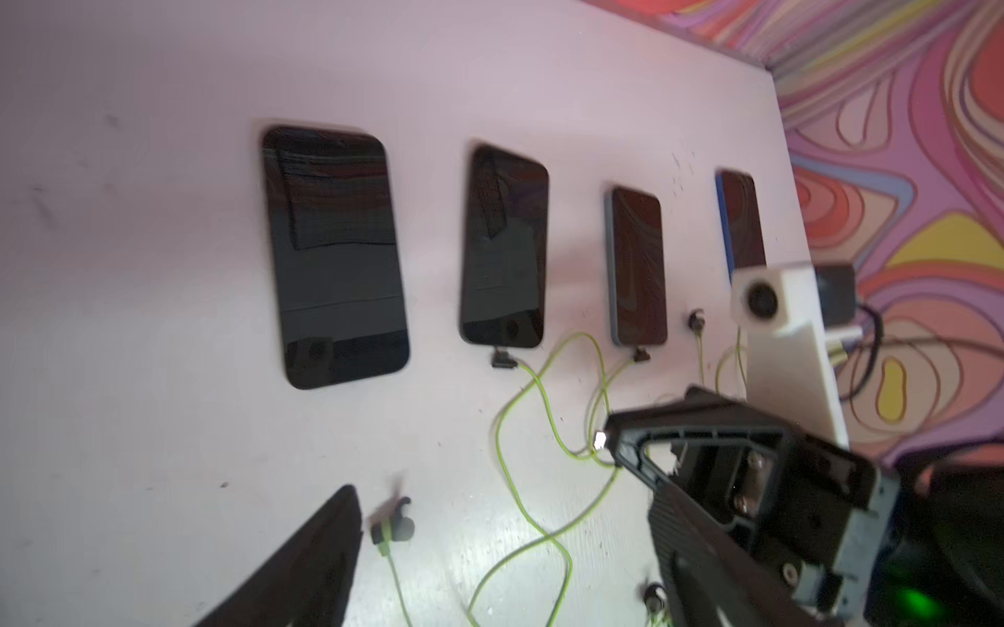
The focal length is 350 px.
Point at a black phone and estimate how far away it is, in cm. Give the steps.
Pixel: (636, 270)
Endpoints: (631, 190), (640, 346)
Size in pixels = √((640 - 631)² + (346 - 190)²) = 156 px
Actual size ≈ 14.6 cm
Distance from the camera = focal length · actual size / size in pixels = 350 · 14.6 / 156 = 32.8 cm
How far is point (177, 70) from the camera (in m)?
0.195
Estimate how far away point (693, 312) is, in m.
0.382
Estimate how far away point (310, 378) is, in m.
0.202
